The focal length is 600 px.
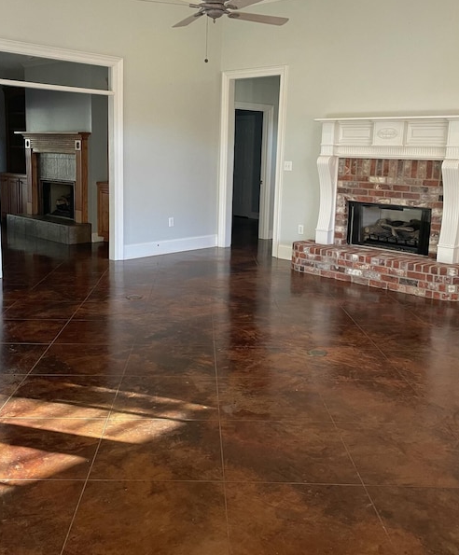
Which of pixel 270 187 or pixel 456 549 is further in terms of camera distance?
pixel 270 187

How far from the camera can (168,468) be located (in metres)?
2.64

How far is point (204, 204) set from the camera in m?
8.32

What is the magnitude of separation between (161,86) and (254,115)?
4803 mm

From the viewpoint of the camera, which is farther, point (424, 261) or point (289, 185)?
point (289, 185)

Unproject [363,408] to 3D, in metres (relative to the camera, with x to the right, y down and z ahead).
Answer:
(0.74, 0.73, 3.36)

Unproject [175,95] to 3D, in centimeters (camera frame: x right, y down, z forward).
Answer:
(-69, -233, 761)

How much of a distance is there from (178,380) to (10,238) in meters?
6.25

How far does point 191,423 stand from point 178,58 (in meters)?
5.71

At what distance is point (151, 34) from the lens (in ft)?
23.4

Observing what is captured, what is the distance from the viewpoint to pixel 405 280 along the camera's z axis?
611 centimetres

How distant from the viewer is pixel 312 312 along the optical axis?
532cm

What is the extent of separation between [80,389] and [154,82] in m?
4.92

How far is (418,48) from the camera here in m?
6.25

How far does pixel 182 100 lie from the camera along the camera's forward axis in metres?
7.71

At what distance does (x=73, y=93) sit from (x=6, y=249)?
2.61 m

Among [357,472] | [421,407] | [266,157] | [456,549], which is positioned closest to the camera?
[456,549]

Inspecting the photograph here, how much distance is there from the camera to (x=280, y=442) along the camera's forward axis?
2924 millimetres

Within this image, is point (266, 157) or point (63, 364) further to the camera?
point (266, 157)

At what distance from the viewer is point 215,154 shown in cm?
831

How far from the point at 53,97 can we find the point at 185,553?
845 cm

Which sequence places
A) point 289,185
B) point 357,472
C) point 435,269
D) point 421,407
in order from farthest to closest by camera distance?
point 289,185, point 435,269, point 421,407, point 357,472

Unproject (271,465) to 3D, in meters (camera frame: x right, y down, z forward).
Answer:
(0.19, 0.85, 2.70)
